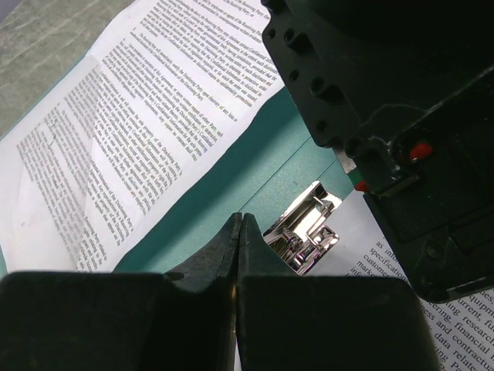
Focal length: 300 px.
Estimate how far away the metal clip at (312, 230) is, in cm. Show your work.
Actual size ≈ 3.0 cm
Edge pixels: (289, 207), (330, 247)
Size in the image = √((330 - 289)² + (247 - 207)²) = 57 px
Depth = focal length · actual size / size in the image = 300 · 3.0 / 57 = 15.8 cm
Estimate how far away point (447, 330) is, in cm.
12.4
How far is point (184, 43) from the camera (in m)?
0.240
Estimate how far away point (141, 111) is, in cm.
23.0
